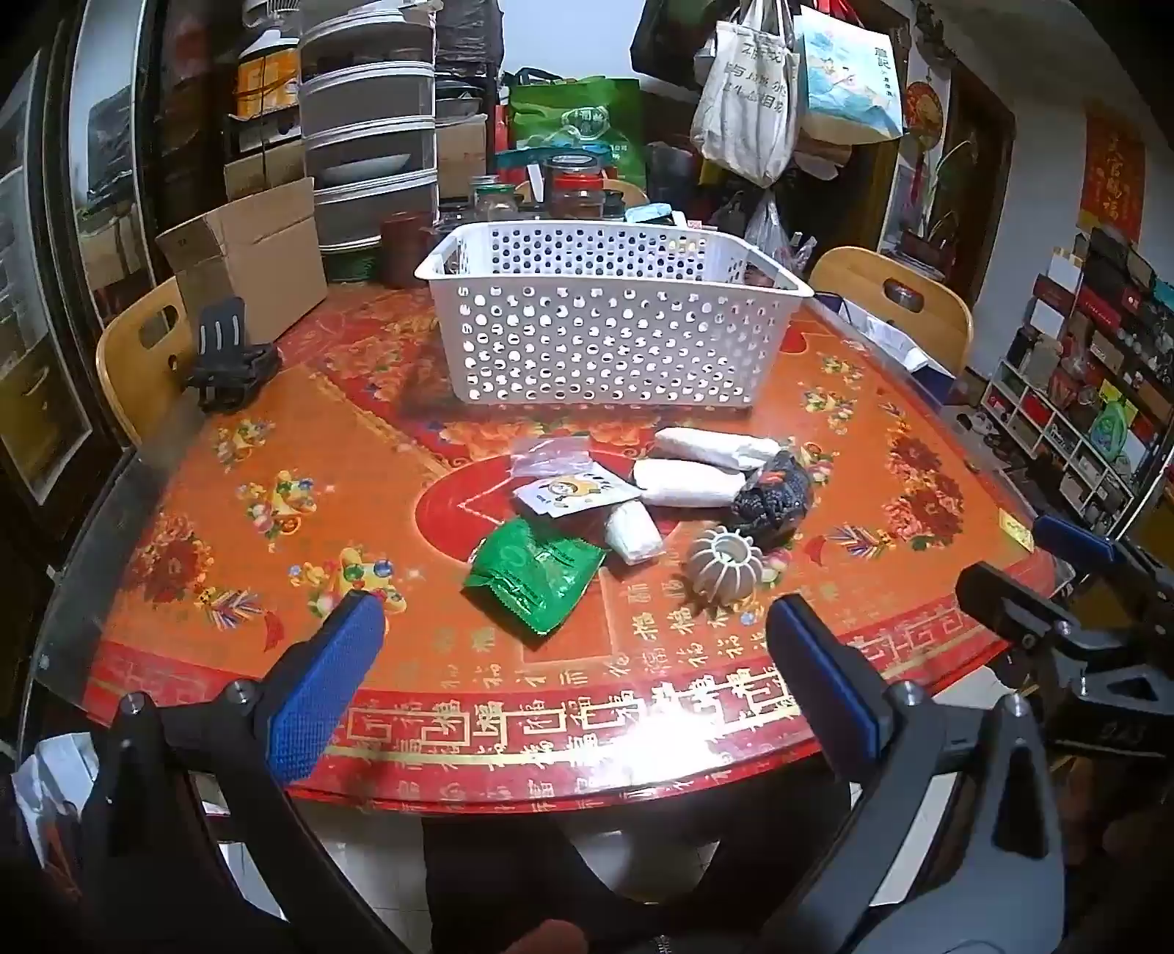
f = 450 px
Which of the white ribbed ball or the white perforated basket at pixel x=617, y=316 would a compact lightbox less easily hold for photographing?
the white perforated basket
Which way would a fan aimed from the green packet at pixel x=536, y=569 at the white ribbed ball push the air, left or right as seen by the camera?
right
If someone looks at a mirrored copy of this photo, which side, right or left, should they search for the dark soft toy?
left
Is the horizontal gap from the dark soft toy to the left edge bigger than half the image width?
yes
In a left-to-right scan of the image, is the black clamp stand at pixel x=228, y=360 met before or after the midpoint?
before
